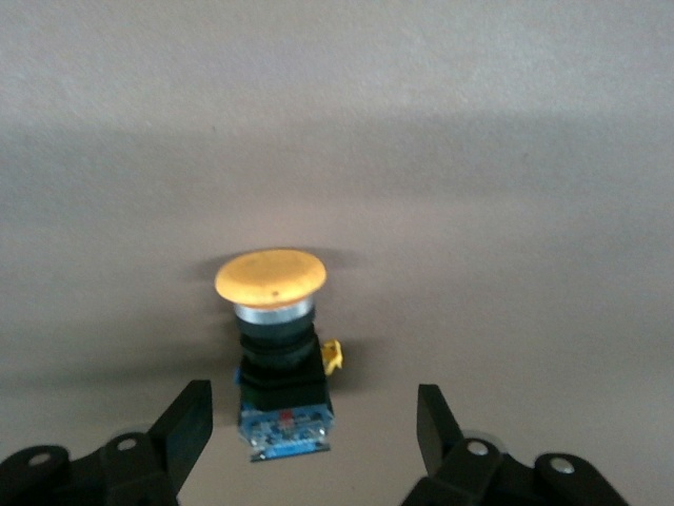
The spot at pixel (85, 173) is how far from the camera?
(1) 290 millimetres
(2) 143 millimetres
=> 2
What's the depth of the button at (275, 332) in this frame?
(1) 142 millimetres
(2) 68 millimetres
(3) 297 millimetres
(4) 33 millimetres
=> 1
how far away is the spot at pixel (397, 469) from the camera in this shot
(1) 207 millimetres
(2) 129 millimetres
=> 1
How far away from the viewer does the spot at pixel (260, 82) sit?
(1) 298 millimetres
(2) 143 millimetres
(3) 622 millimetres
=> 2
